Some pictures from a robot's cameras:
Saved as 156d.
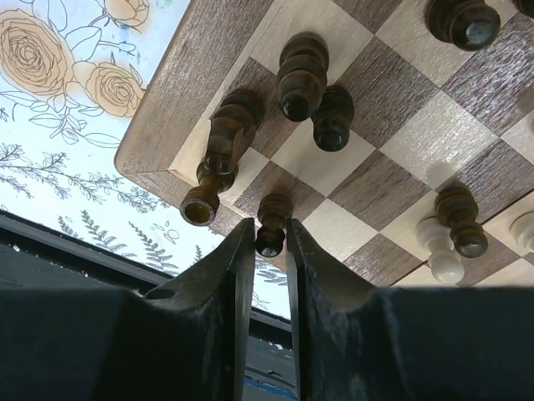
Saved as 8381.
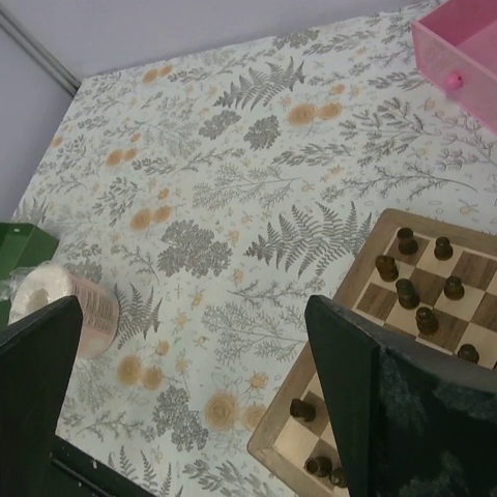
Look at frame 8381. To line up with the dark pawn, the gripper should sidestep right.
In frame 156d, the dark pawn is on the right.
